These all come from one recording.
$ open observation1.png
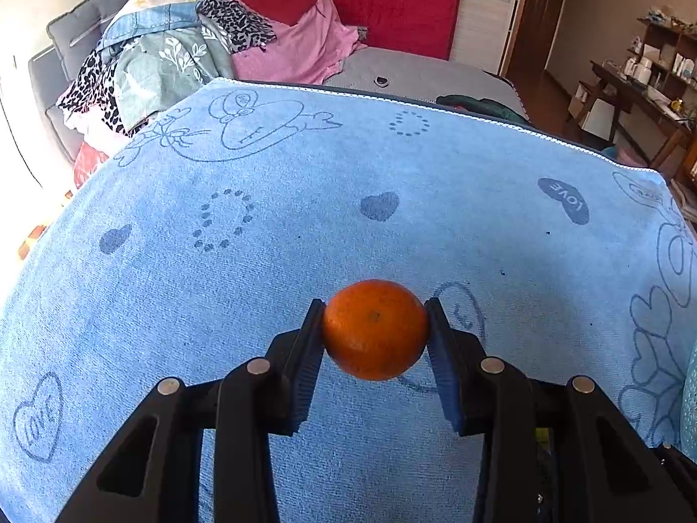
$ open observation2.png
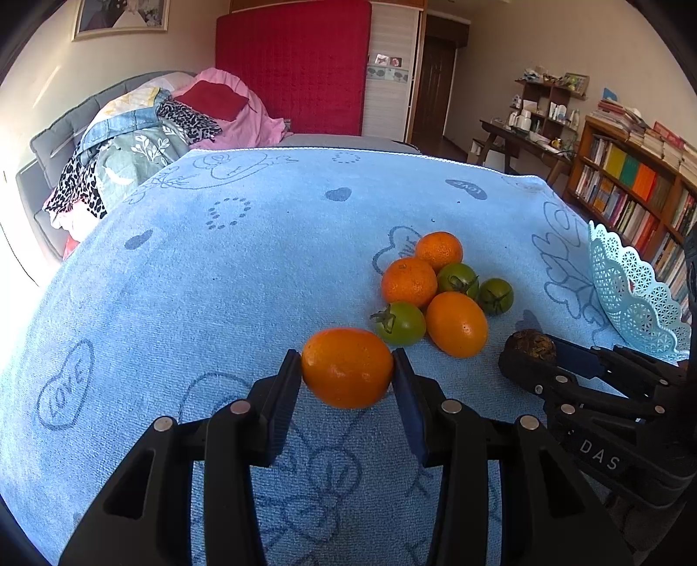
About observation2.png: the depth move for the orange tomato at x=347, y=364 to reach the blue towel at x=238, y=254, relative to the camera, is farther
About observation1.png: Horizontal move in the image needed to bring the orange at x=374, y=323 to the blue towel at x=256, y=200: left.
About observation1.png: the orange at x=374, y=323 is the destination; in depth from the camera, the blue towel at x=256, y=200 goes closer
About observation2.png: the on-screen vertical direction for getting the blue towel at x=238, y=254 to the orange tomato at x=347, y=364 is down
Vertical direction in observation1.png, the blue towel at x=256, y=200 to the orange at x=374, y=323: down.
